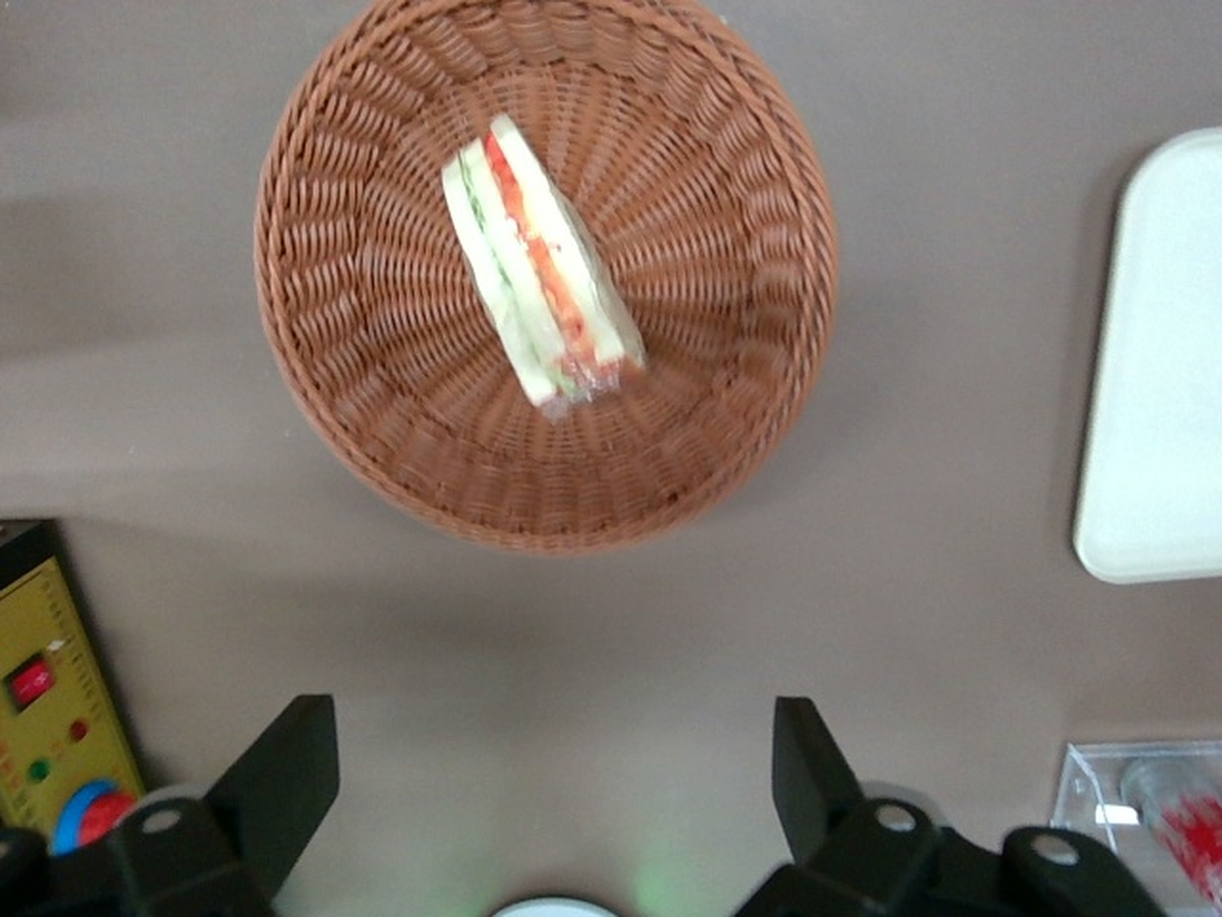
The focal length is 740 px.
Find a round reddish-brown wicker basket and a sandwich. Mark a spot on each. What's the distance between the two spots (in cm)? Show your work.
Round reddish-brown wicker basket: pixel (365, 423), depth ≈ 42.2 cm
Sandwich: pixel (543, 274), depth ≈ 32.9 cm
Difference across the image ≈ 12.6 cm
Depth difference = 42.2 - 32.9 = 9.3 cm
Total distance = √(difference across the image² + depth difference²) = √(12.6² + 9.3²) = 15.7 cm
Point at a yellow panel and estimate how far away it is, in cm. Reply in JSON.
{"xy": [50, 717], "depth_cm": 47.8}
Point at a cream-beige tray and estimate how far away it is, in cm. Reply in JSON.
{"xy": [1158, 383], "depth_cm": 43.7}
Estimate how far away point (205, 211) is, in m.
0.413
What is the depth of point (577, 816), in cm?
58.1
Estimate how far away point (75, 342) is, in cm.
44.3
